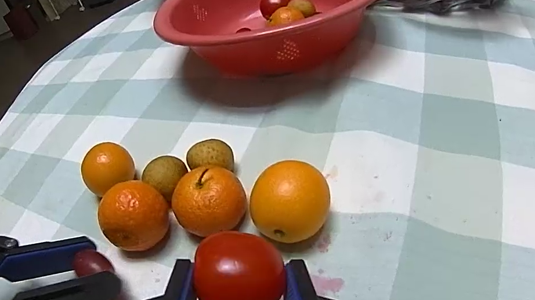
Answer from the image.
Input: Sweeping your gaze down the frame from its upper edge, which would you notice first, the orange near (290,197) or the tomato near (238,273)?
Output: The orange
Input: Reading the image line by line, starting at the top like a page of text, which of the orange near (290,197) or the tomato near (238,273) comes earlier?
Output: The orange
